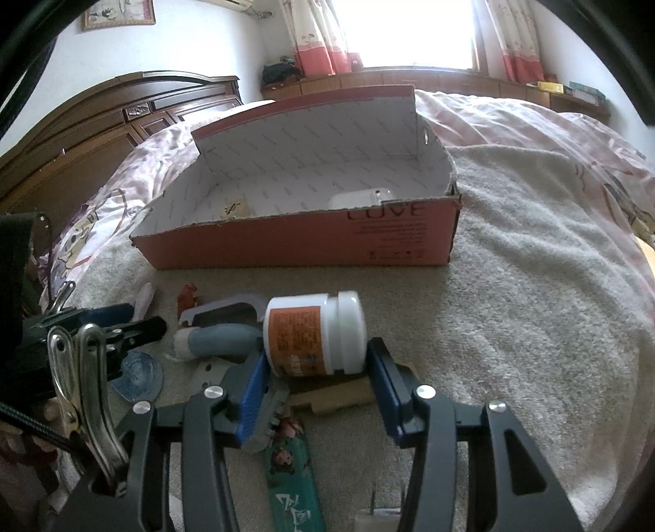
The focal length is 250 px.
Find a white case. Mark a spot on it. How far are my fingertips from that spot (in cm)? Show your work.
Where the fingertips would meet: pixel (319, 349), depth: about 12.9 cm
White case: pixel (360, 199), depth: about 17.5 cm
Ahead = object depth - fingertip depth = 17.5 - 12.9 = 4.6 cm
Right of the fingertips: about 3.1 cm
Down from the fingertips: about -9.6 cm
Distance = sqrt(ahead^2 + right^2 + down^2) = sqrt(4.6^2 + 3.1^2 + (-9.6)^2) = 11.1 cm
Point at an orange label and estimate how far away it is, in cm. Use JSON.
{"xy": [315, 334], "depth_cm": 10.3}
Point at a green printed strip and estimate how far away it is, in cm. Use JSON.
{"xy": [293, 483], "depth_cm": 8.4}
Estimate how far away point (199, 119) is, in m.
0.71
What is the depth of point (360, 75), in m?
1.65
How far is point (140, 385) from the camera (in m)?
0.13
